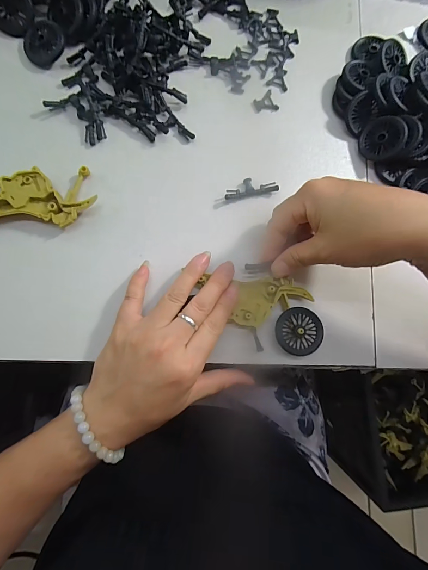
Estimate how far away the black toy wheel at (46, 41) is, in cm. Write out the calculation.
Opposite edges: (44, 18), (44, 69)
Actual size: about 4.5 cm
Apparent size = 69 - 18 = 51 px
Focal length: about 300 px
Depth = focal length * actual size / apparent size = 300 * 4.5 / 51 = 26.5 cm
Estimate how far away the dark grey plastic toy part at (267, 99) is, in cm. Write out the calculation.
Opposite edges: (254, 109), (272, 100)
Actual size: about 1.9 cm
Apparent size = sqrt((272 - 254)^2 + (109 - 100)^2) = 20 px
Depth = focal length * actual size / apparent size = 300 * 1.9 / 20 = 28.5 cm
